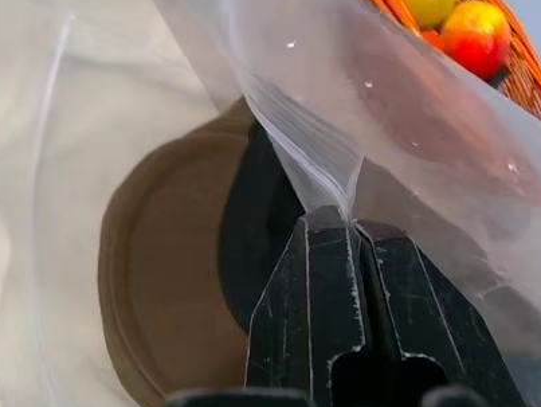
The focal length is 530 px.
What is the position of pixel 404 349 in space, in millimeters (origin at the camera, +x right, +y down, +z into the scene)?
(16, 18, 63)

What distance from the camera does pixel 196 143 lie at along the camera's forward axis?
241 millimetres

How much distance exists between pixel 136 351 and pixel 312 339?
0.139 meters

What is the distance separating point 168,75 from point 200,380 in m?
0.154

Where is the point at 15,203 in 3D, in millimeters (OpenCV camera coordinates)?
(-91, 0, 196)

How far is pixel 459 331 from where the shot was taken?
6.6cm

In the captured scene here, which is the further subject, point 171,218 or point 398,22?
point 398,22

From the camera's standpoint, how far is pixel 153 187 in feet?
0.703

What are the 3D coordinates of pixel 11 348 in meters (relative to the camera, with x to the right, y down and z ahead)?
(-0.083, 0.046, 0.174)

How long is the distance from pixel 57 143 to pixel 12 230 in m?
0.043

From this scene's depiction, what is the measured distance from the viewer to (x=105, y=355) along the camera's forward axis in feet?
0.622

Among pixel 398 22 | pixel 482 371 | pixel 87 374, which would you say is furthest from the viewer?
pixel 398 22

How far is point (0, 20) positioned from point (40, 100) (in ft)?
0.131

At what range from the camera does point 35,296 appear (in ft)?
0.608

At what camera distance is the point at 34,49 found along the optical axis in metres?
0.232

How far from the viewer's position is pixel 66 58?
241 millimetres

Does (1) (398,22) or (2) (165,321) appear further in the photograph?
(1) (398,22)

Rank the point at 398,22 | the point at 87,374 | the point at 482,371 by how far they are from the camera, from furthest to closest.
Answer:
the point at 398,22
the point at 87,374
the point at 482,371

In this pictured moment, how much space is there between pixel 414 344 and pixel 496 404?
14 millimetres

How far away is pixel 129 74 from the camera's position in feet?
0.848

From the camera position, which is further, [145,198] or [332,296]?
[145,198]

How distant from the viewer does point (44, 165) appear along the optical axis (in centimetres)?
20.9
